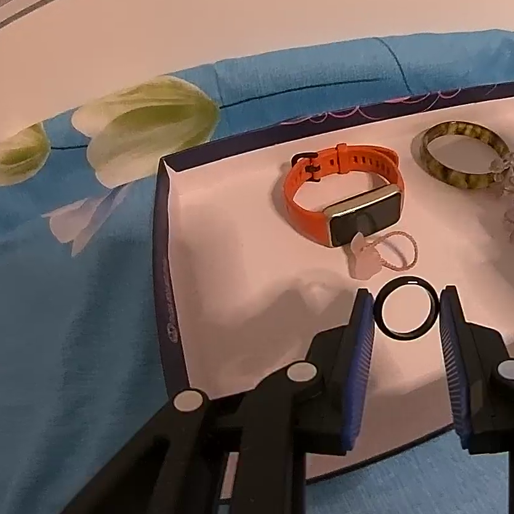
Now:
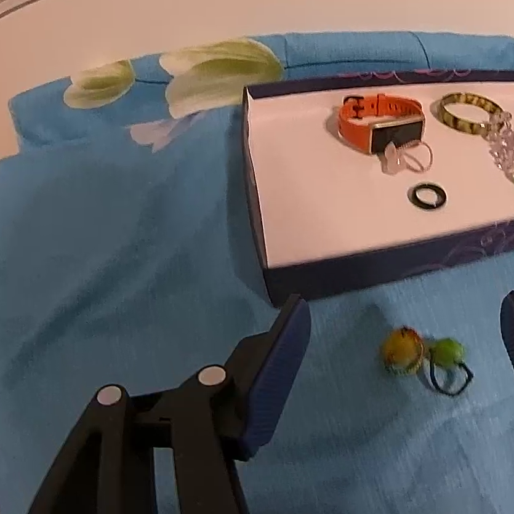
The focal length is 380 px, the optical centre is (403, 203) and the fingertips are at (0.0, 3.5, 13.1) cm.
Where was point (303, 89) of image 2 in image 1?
[239, 149]
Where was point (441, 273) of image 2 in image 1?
[440, 440]
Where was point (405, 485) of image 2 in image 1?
out of view
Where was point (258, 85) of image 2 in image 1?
[180, 153]
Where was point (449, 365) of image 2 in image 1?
out of view
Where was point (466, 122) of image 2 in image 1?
[461, 173]
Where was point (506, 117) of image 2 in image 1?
[513, 160]
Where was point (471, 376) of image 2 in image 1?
out of view
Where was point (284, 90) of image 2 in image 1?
[214, 155]
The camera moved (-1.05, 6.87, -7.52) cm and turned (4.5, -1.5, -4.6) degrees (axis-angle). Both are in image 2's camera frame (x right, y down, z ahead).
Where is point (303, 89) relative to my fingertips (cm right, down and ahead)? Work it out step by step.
In image 1: (239, 149)
Lens distortion: noticeable, but triangulation still works here
Corrected for the turn = (239, 149) rotated by (-4.5, 1.5, 4.6) degrees = (256, 167)
Shift in y = 167 - 89 = 78 px
Pixels from centre = 167 - 203 = -36 px
Depth = (focal length * move down - pixels from centre * move ahead) / shift = (380 * 6.87 - (-36) * (-7.52)) / 78 = (2610.6 - 270.72) / 78 = 2339.88 / 78 = 30.0 cm
Right of the camera: about -8.4 cm
Down from the camera: about -9.5 cm
Offset = (right, down, depth) - fingertips = (-8.4, -9.5, 30.0) - (0.0, 3.5, 13.1) = (-8.4, -13.0, 16.9) cm
Between the fingers? no
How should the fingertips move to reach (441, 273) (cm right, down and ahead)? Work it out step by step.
In image 1: (440, 440)
Lens distortion: too large to triangulate
Depth by eye: about 19.9 cm
Right of the camera = (x - centre x) * depth / focal length = (441 - 403) * 19.9 / 380 = 2.0 cm
Down from the camera = (y - centre y) * depth / focal length = (273 - 203) * 19.9 / 380 = 3.7 cm
Offset = (right, down, depth) - fingertips = (2.0, 3.7, 19.9) - (0.0, 3.5, 13.1) = (2.0, 0.2, 6.8) cm
Between the fingers? no
